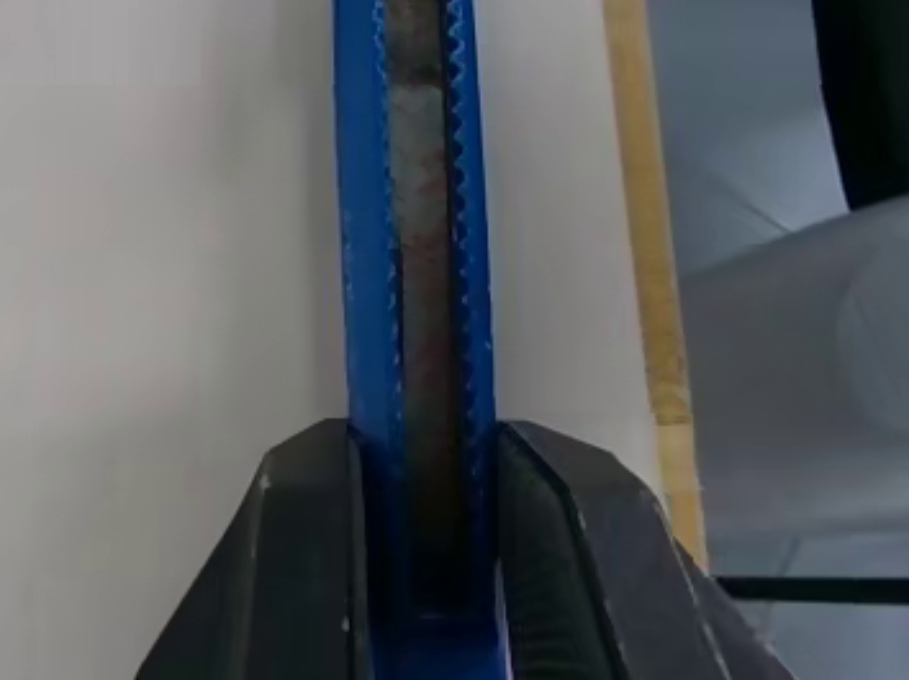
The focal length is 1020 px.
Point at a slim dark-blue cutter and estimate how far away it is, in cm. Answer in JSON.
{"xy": [401, 139], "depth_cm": 9.7}
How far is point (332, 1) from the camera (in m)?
0.108
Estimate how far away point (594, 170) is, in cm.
11.5
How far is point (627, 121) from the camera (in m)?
0.117
